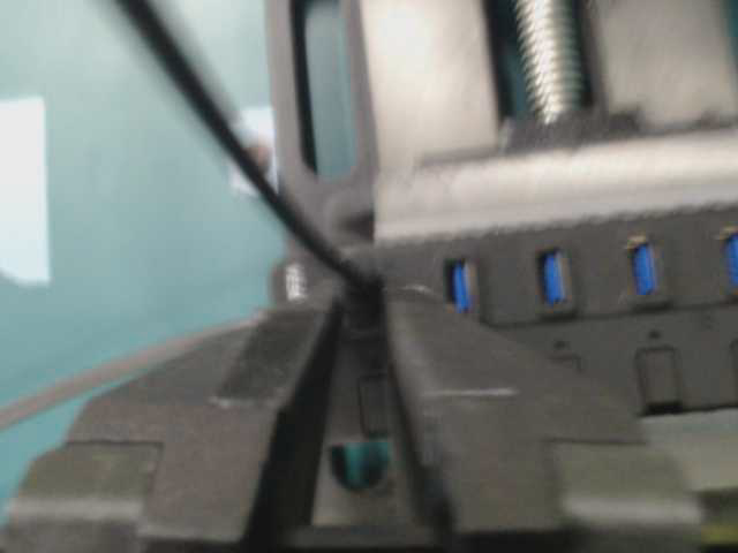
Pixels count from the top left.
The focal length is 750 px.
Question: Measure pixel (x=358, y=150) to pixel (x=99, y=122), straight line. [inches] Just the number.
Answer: 3.5

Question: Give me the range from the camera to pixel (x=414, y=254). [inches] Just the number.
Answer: 6.9

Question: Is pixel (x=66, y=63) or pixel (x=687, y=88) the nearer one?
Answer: pixel (x=687, y=88)

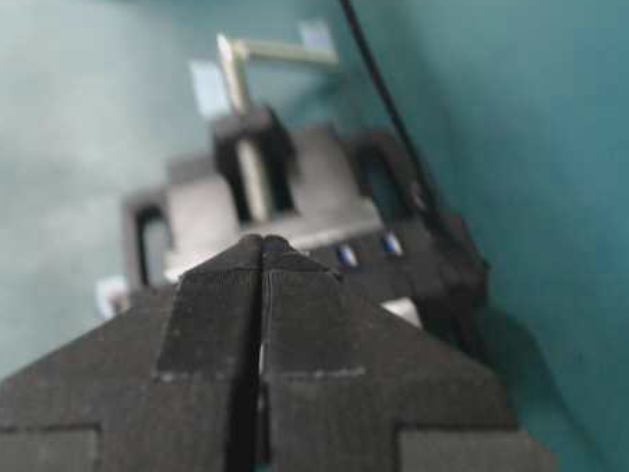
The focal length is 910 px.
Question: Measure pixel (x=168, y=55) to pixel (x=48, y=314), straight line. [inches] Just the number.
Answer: 8.7

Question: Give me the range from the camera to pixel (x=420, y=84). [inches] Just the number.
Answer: 22.2

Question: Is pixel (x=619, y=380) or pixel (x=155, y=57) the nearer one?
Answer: pixel (x=619, y=380)

